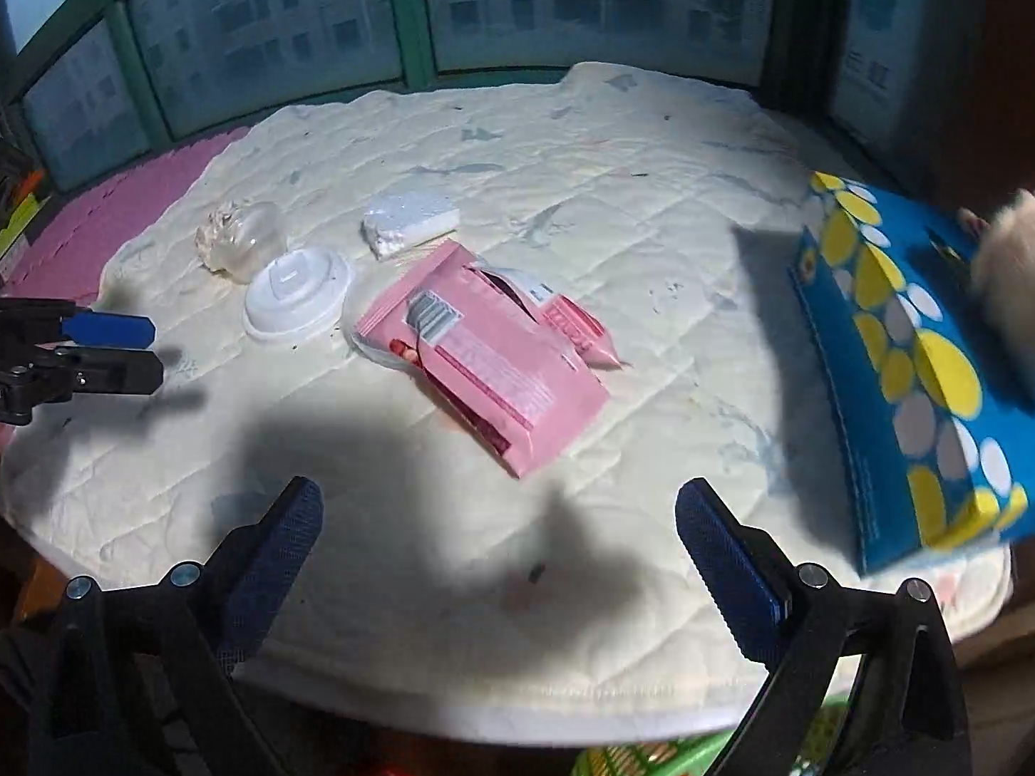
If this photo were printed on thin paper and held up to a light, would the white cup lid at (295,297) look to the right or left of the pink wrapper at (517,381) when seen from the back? Right
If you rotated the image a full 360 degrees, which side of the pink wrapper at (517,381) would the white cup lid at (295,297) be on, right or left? Left
